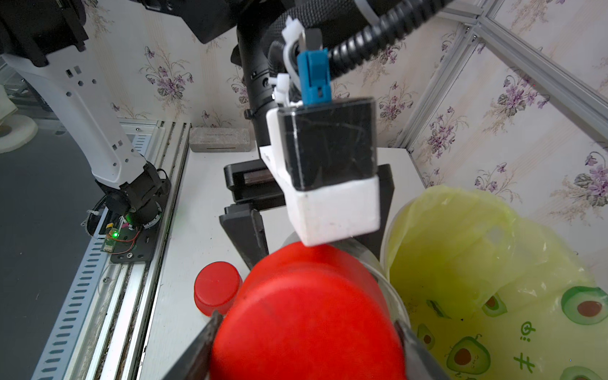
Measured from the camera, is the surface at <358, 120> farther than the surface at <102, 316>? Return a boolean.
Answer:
False
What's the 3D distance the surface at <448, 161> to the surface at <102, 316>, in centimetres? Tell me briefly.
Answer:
Straight line: 87.4 cm.
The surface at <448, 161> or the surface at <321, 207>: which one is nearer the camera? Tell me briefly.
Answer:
The surface at <321, 207>, it seems.
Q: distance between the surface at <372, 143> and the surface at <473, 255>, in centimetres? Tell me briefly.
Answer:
Roughly 37.0 cm in a straight line.
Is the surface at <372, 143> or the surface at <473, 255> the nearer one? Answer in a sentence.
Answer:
The nearer one is the surface at <372, 143>.
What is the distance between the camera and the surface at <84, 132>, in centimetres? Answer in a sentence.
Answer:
It's roughly 33.8 cm from the lens.
